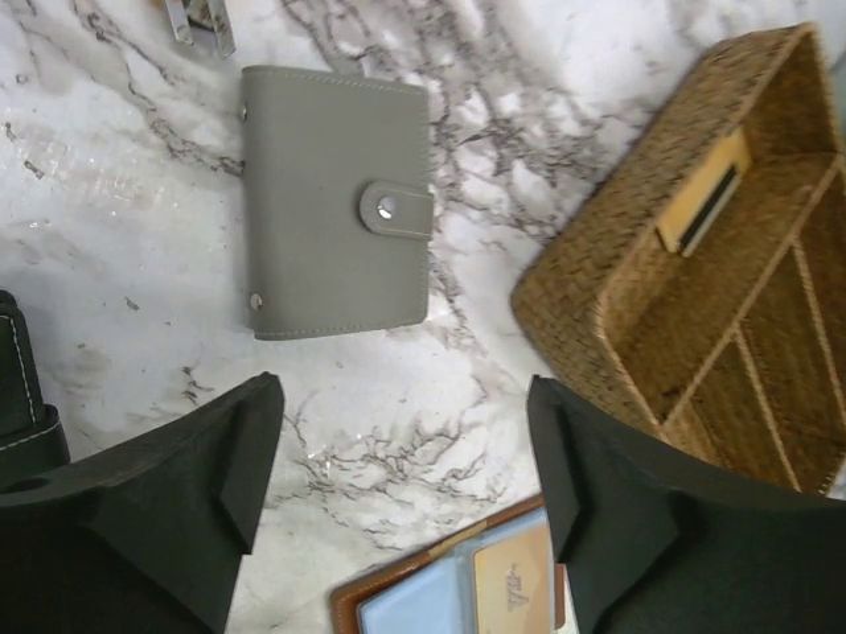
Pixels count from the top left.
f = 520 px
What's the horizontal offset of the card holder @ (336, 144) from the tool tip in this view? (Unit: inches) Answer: Left by 1.2 inches
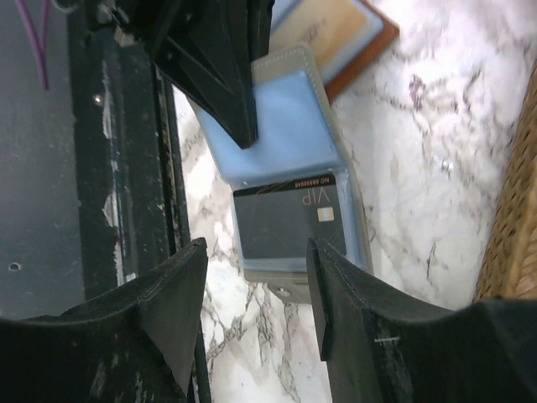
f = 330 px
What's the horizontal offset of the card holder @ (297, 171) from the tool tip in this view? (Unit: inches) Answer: Right by 0.9 inches
